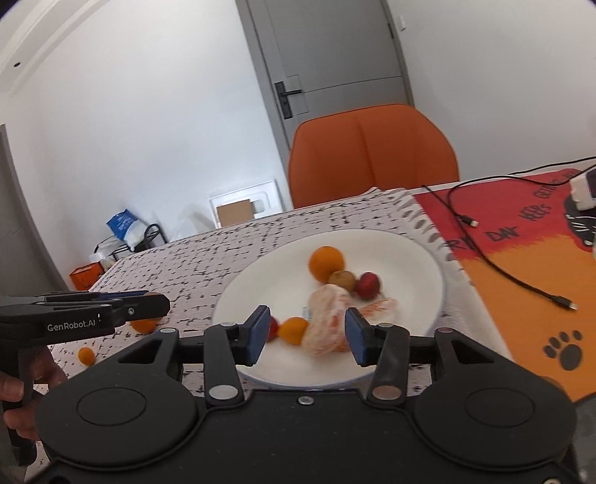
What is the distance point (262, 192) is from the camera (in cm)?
173.1

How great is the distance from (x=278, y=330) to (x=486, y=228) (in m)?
0.296

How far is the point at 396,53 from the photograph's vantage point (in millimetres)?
1321

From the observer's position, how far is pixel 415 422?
1.79 inches

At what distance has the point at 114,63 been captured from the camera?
4.234 ft

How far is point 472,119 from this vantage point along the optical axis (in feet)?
2.937

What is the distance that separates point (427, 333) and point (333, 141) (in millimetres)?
661

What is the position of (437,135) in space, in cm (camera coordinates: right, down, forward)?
(36.3, -30.6, 66.5)

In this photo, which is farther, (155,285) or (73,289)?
(73,289)

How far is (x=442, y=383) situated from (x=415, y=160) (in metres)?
0.772

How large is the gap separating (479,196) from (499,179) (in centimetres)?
10.8

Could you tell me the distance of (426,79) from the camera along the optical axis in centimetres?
117.0

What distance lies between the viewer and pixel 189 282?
0.375 meters

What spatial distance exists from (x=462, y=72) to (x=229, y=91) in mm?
1290

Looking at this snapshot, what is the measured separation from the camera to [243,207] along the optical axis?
68.74 inches

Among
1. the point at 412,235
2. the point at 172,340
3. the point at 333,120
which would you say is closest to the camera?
the point at 172,340

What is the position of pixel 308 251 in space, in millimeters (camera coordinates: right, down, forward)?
(3, 7, 315)

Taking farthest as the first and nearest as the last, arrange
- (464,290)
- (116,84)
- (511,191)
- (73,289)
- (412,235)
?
(73,289) → (116,84) → (511,191) → (412,235) → (464,290)

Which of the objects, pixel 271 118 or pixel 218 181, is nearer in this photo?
pixel 271 118

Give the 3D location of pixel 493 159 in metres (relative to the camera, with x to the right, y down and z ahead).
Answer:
(0.708, -0.327, 0.845)

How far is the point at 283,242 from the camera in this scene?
16.11 inches

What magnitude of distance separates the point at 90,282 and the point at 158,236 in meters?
0.945

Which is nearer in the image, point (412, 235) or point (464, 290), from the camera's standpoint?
point (464, 290)
